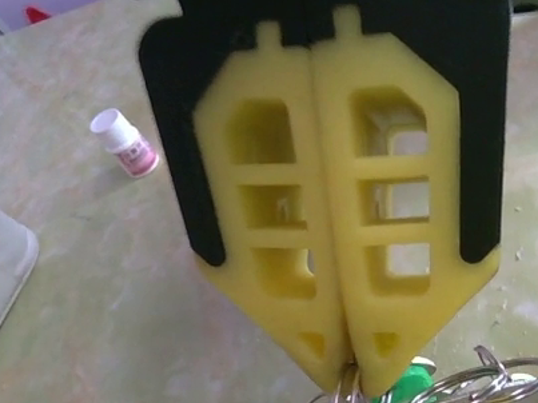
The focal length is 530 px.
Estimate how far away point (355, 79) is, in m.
0.071
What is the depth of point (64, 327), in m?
0.362
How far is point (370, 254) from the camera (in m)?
0.085
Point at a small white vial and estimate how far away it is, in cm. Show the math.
Position in the image: (122, 140)
Opposite edges: (98, 115), (151, 171)
Apparent size = √((151 − 98)² + (171 − 115)²) = 77 px
True size ≈ 5.6 cm
Distance from the camera = focal length × true size / apparent size = 530 × 5.6 / 77 = 38.5 cm
